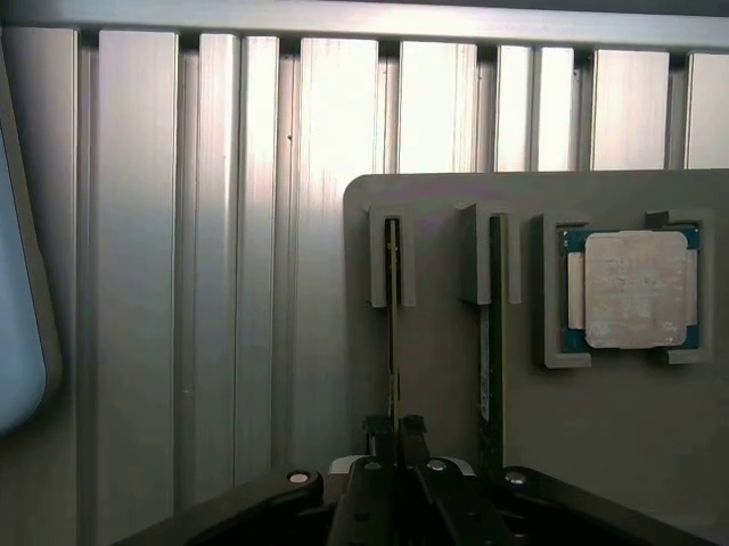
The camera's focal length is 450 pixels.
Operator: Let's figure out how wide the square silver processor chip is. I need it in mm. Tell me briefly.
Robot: It's about 38 millimetres across.
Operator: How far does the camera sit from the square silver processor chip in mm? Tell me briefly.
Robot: The camera is 163 millimetres from the square silver processor chip.
